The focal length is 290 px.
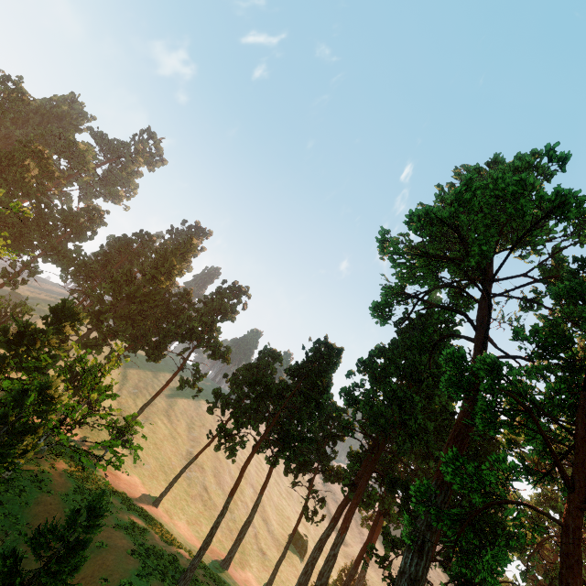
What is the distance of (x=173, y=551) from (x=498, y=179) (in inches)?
1587

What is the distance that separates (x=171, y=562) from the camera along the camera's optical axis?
22.6 meters

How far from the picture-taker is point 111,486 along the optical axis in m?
28.8

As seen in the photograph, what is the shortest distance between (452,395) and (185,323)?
38790mm

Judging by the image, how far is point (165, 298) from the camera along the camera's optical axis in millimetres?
50531

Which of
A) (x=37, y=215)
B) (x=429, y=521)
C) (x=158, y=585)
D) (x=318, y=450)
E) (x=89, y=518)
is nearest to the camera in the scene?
(x=89, y=518)

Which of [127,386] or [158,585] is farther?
[127,386]

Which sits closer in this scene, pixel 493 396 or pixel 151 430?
pixel 493 396

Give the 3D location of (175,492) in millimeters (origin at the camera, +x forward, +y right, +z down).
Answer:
(41250, -16564, 28037)

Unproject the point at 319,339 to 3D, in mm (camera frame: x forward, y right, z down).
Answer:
(33656, 2998, 5311)

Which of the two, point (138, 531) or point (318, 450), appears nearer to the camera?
point (138, 531)

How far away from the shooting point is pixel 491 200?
22438 mm

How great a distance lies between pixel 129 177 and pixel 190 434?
63917mm

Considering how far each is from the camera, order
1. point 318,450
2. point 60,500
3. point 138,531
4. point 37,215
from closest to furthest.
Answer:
point 60,500
point 138,531
point 318,450
point 37,215

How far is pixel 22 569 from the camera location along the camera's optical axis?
41.9 feet

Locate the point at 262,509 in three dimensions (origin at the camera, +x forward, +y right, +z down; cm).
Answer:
(5497, -575, 4063)

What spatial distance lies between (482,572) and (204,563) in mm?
29064

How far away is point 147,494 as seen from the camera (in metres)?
35.3

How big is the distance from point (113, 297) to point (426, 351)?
4434cm

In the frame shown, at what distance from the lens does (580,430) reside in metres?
12.6

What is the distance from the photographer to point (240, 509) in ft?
161

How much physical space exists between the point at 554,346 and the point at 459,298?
13.6 m

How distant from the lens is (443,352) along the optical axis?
15.3m
